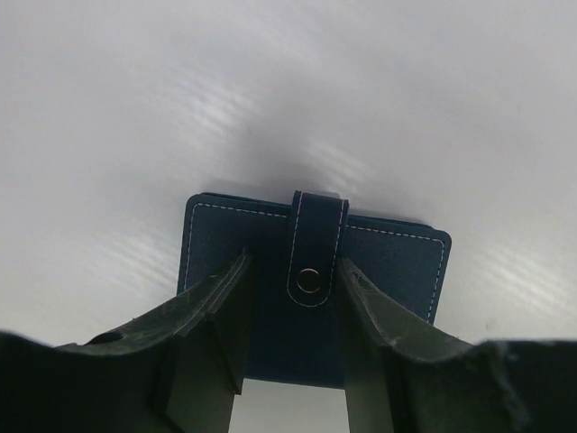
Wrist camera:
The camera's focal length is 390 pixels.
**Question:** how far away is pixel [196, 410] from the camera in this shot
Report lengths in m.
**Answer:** 0.078 meters.

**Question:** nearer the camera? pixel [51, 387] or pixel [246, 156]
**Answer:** Pixel [51, 387].

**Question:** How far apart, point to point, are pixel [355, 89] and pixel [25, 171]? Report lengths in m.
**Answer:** 0.137 meters.

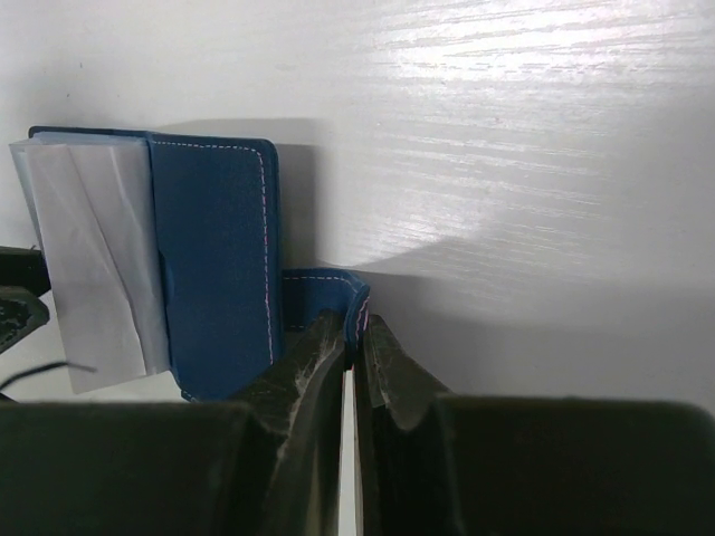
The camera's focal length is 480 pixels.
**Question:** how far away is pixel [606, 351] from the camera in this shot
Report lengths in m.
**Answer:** 0.120 meters.

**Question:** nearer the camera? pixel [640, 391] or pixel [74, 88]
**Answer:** Pixel [640, 391].

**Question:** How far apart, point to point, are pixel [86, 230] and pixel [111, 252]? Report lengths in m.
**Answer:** 0.012 meters.

